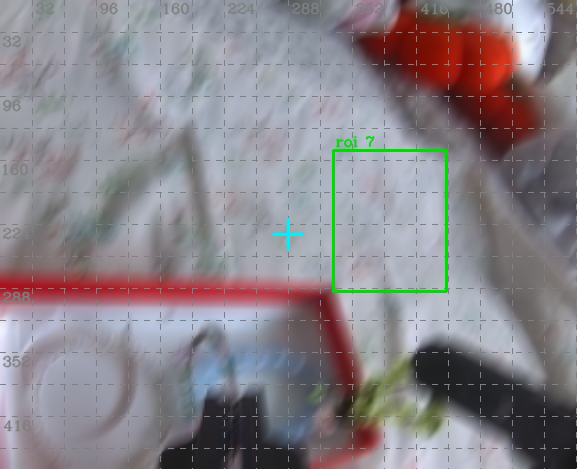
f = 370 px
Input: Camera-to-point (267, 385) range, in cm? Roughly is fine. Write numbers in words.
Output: Twenty-one centimetres
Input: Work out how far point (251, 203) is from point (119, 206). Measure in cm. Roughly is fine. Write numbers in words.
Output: Eleven centimetres
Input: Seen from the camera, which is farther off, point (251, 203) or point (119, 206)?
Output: Point (251, 203)
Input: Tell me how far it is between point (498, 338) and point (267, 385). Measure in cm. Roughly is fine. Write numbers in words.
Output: Thirty-four centimetres
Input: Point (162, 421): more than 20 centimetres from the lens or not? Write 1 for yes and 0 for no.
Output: 0
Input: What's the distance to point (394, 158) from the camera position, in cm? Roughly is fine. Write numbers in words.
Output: Fifty-two centimetres
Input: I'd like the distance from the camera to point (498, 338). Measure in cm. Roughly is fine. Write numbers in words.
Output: Forty-five centimetres
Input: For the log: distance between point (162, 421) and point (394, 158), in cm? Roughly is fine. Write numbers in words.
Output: Forty-three centimetres
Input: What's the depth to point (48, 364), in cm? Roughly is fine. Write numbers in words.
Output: Sixteen centimetres
